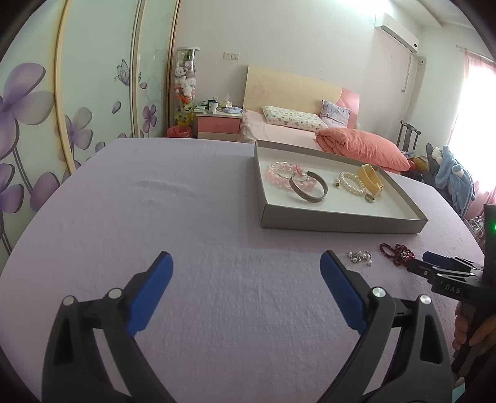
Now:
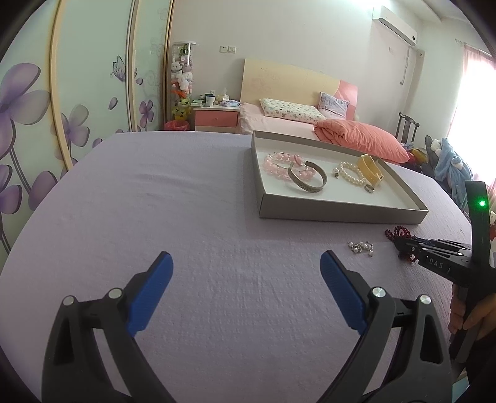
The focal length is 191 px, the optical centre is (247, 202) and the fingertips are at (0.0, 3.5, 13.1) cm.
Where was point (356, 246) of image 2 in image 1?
[355, 256]
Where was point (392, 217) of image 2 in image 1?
[391, 227]
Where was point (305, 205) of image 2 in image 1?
[305, 215]
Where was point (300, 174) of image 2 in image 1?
[301, 185]
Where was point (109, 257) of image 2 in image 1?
[109, 262]
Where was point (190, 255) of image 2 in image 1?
[192, 262]
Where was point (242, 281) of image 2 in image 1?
[243, 289]
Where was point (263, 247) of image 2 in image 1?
[263, 256]
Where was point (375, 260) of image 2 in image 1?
[374, 269]
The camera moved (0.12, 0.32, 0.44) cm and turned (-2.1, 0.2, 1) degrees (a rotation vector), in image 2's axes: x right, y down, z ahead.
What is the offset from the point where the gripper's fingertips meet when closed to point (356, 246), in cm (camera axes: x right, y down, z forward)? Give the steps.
Match in image 1: (355, 256)
Lens distortion: too large to triangulate
Depth by eye ≈ 19.8 cm
Right of the camera ≈ 13.2 cm
Down from the camera ≈ 5.3 cm
Offset = (right, down, depth) - fingertips = (13.2, 5.3, 19.8) - (0.0, 3.5, 13.1) = (13.2, 1.8, 6.7) cm
Between the fingers? no
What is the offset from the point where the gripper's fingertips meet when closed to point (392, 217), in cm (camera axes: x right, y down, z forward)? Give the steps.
Match in image 1: (391, 227)
Lens distortion: too large to triangulate
Depth by eye ≈ 23.1 cm
Right of the camera ≈ 22.4 cm
Down from the camera ≈ 2.4 cm
Offset = (right, down, depth) - fingertips = (22.4, 2.4, 23.1) - (0.0, 3.5, 13.1) = (22.4, -1.1, 10.0) cm
Between the fingers? no
